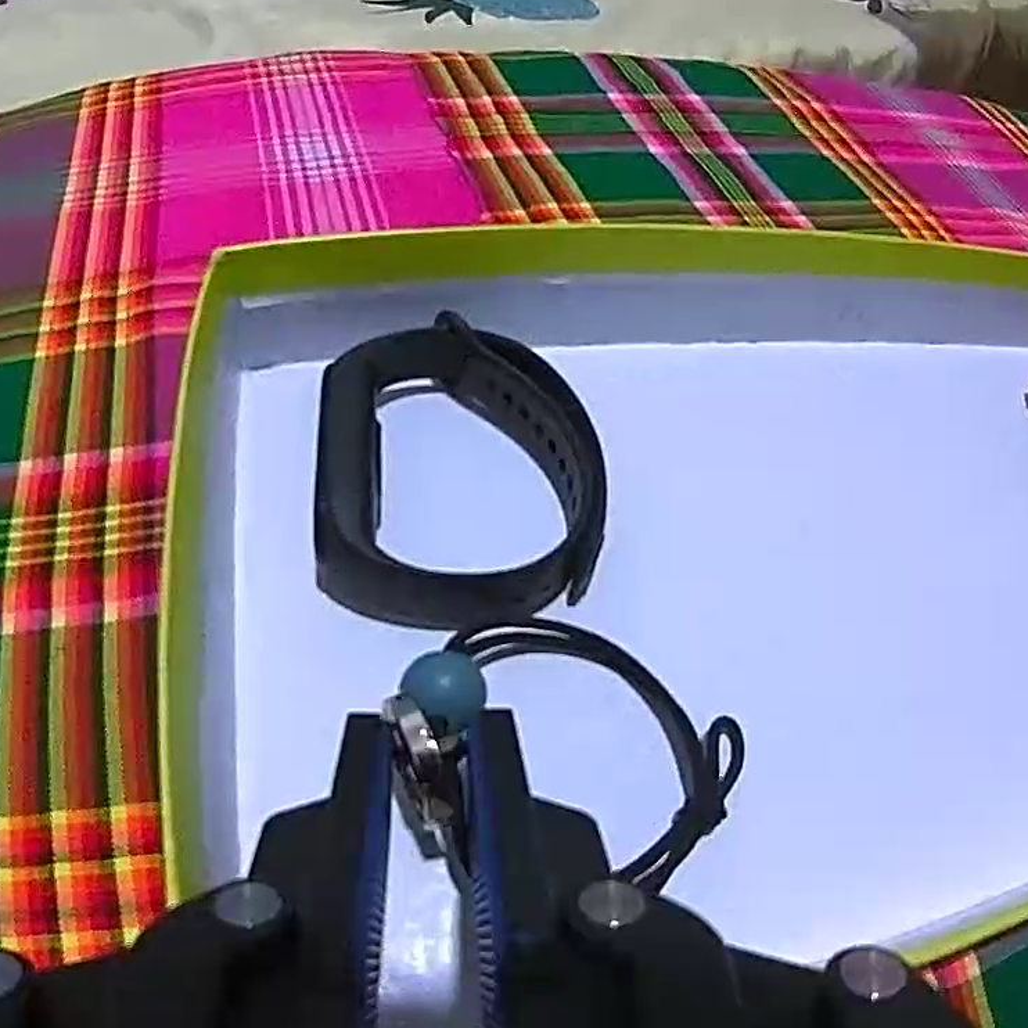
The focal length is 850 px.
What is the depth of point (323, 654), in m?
0.148
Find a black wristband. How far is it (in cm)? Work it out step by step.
Pixel: (492, 376)
Edge pixels: (316, 470), (603, 470)
Apparent size = 603 - 316 = 287 px
True size: about 5.3 cm
Depth = focal length * true size / apparent size = 850 * 5.3 / 287 = 15.7 cm
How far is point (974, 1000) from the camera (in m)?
0.109
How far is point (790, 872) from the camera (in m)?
0.124
